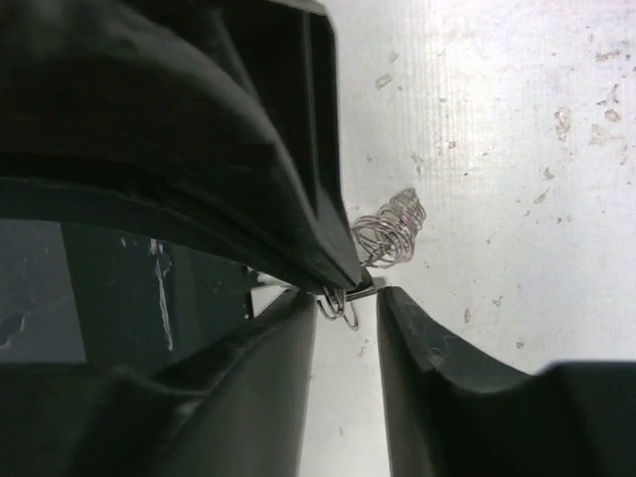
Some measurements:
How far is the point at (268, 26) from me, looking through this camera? about 3.7 in
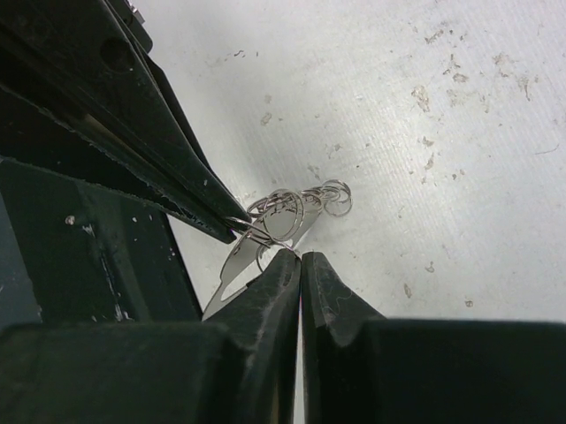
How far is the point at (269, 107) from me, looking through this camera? about 12.4 in
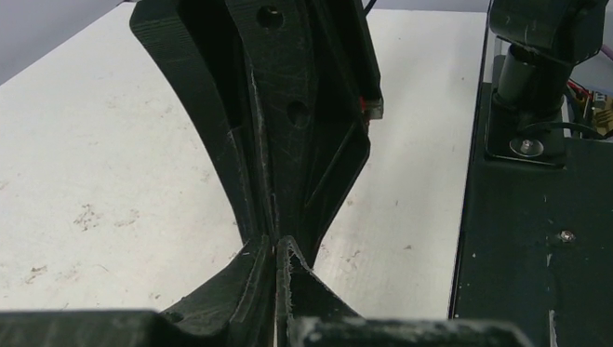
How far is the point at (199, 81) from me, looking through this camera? about 5.7 in
